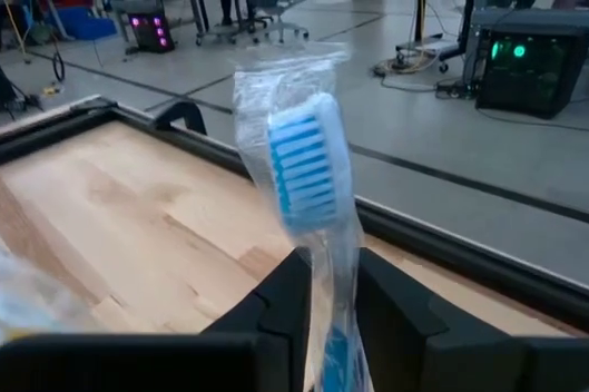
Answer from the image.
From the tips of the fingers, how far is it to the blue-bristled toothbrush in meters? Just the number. 0.047
